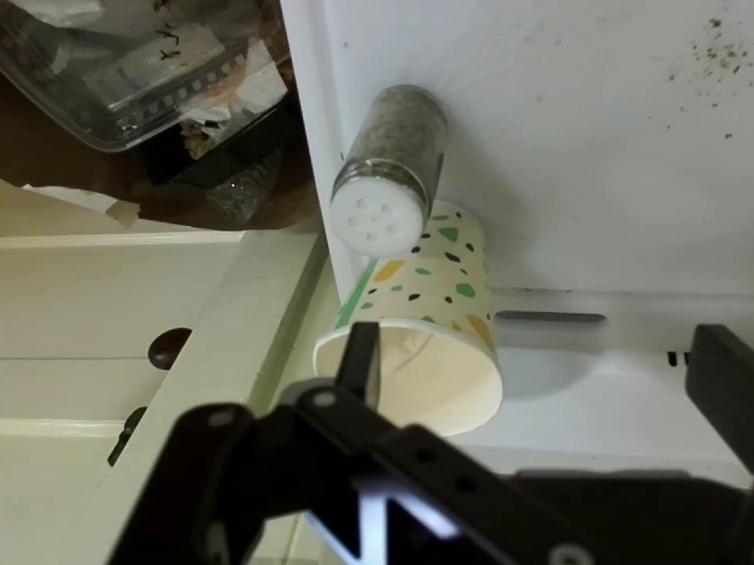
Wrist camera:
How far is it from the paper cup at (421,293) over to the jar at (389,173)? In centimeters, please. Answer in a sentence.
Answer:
They're about 5.9 centimeters apart.
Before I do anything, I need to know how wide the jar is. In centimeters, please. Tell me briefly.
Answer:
About 4.1 centimeters, judging by the image.
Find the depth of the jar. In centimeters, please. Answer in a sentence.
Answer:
The depth is 22.8 centimeters.
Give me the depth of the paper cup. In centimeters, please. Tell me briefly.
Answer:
26.0 centimeters.
